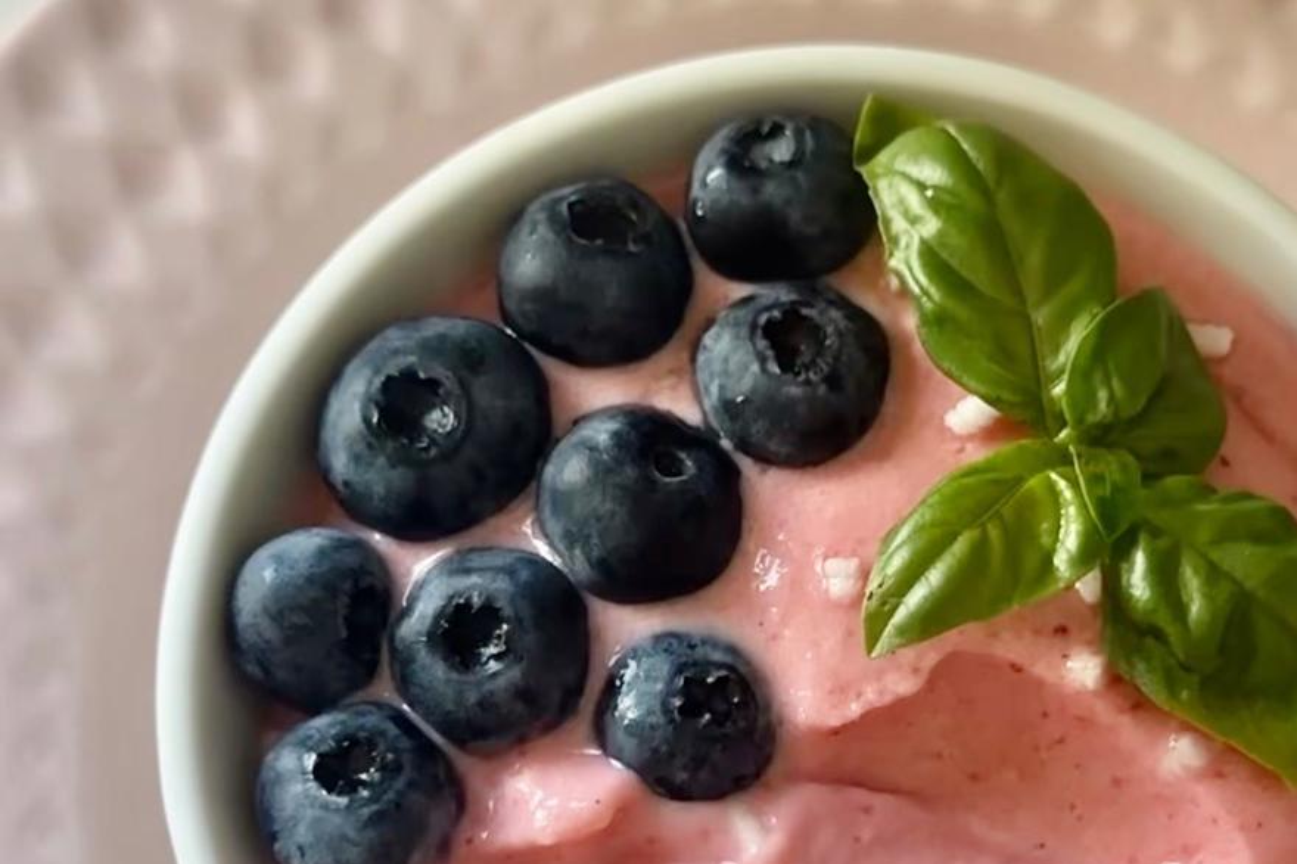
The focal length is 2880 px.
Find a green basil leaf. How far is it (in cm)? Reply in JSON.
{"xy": [991, 258], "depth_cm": 21.5}
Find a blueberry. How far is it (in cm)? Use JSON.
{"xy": [435, 428], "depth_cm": 21.7}
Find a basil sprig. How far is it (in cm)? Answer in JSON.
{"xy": [1095, 459], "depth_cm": 21.1}
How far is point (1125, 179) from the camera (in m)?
0.229
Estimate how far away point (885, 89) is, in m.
0.228
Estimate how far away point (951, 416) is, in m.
0.219
